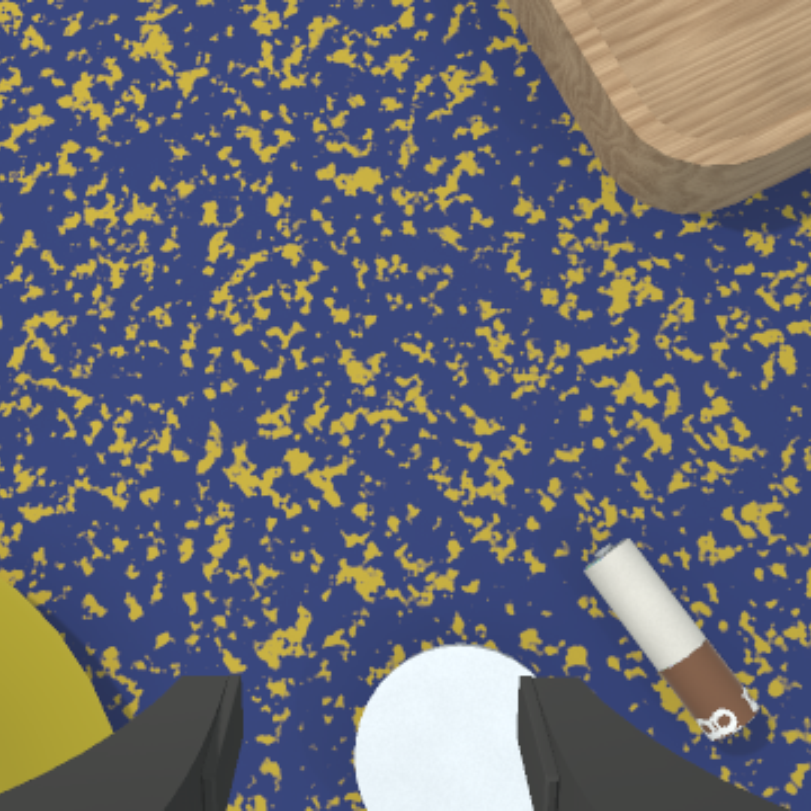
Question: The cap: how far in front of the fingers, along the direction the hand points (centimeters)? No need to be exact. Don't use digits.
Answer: Eight centimetres

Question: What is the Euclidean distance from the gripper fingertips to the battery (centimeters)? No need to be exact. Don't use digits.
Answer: Twelve centimetres

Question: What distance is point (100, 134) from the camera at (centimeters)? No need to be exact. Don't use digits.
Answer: Twenty-nine centimetres

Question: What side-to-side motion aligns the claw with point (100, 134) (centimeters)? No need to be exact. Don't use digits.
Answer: Left: nine centimetres

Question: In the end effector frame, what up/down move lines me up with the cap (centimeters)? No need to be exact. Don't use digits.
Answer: Down: six centimetres

